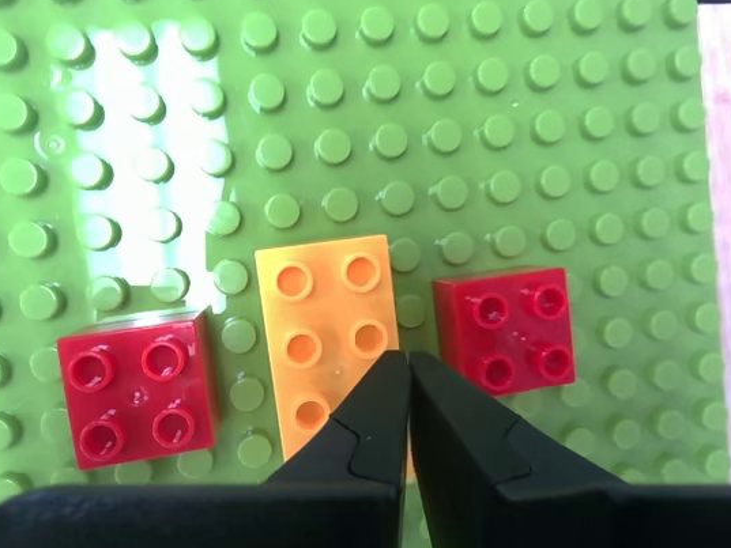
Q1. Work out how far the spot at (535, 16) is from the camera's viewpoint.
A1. 0.153 m.

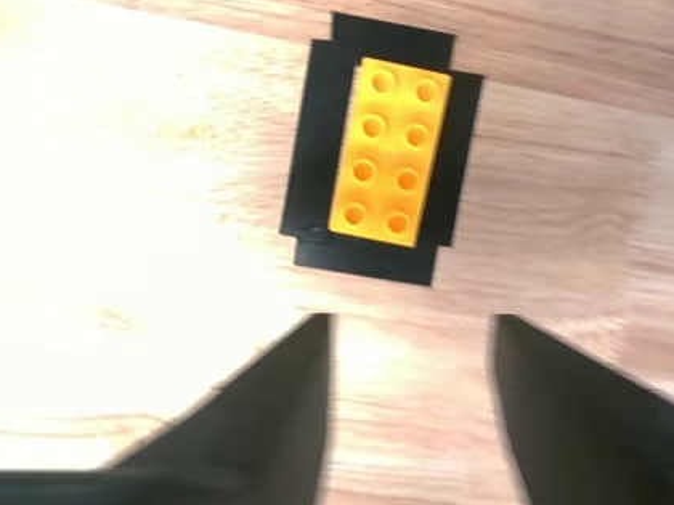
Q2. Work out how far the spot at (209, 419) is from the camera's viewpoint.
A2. 0.069 m.

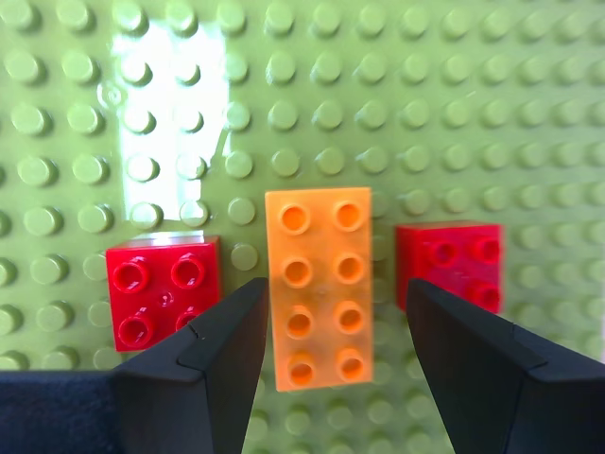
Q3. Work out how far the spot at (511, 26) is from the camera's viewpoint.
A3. 0.137 m.

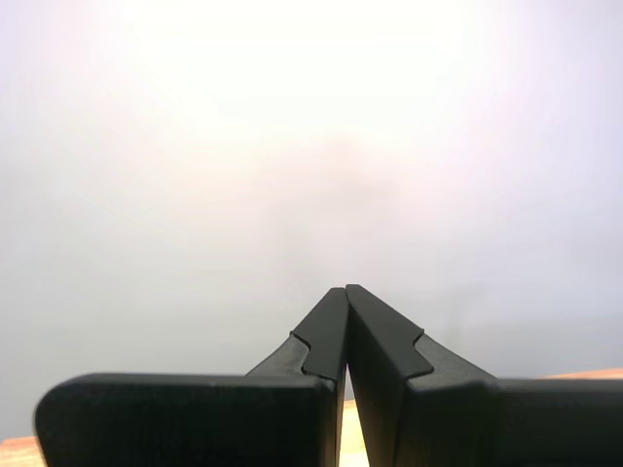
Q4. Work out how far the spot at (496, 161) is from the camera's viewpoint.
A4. 1.044 m.

